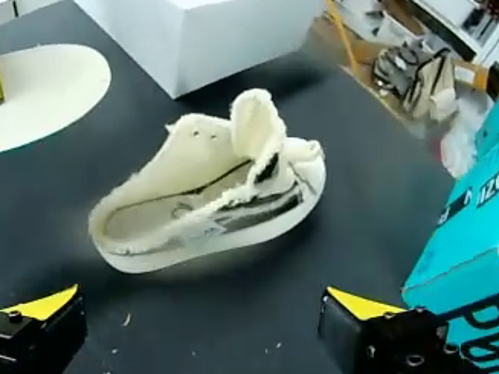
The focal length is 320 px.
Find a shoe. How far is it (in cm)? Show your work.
Position in the image: (193, 182)
Edges: (177, 120), (229, 249)
Size in pixels = √((229 − 177)² + (249 − 120)²) = 139 px
Real size ≈ 13.6 cm
Depth = focal length × real size ÷ size in pixels = 320 × 13.6 ÷ 139 = 31.3 cm
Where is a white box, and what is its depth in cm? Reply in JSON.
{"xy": [202, 6], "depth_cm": 32.4}
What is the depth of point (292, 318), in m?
0.30
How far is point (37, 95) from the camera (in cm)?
20.5
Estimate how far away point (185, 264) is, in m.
0.32
